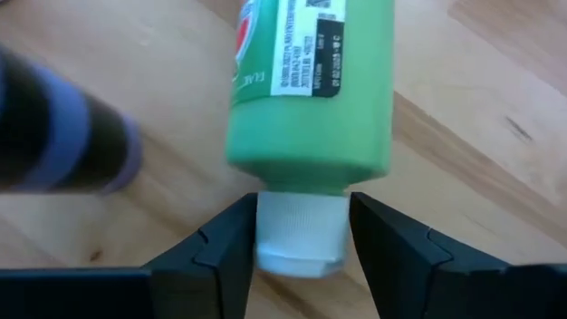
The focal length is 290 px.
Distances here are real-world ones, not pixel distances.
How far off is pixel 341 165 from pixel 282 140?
0.051 feet

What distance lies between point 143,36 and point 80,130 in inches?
2.41

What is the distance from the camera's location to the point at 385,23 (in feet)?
0.262

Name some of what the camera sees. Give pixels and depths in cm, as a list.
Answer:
- green bottle (313,87): 7.1 cm

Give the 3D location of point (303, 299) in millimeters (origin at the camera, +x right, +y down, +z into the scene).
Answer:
(8, 53, 111)

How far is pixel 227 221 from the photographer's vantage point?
0.080 meters

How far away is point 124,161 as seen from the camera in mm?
102

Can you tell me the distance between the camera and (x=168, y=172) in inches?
4.51

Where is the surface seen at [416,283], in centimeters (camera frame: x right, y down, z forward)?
(3.1, 2.9, 6.9)

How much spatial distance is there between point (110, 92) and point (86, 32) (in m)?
0.028

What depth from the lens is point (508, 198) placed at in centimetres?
11.9

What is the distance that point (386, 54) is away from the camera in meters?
0.080

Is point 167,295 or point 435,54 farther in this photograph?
point 435,54

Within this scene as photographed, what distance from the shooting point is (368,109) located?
0.074 metres

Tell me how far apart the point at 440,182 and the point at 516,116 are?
4.5cm

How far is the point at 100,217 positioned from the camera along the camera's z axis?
0.366ft

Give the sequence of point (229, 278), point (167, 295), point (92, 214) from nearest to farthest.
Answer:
point (167, 295), point (229, 278), point (92, 214)

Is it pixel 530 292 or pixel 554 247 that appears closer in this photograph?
pixel 530 292
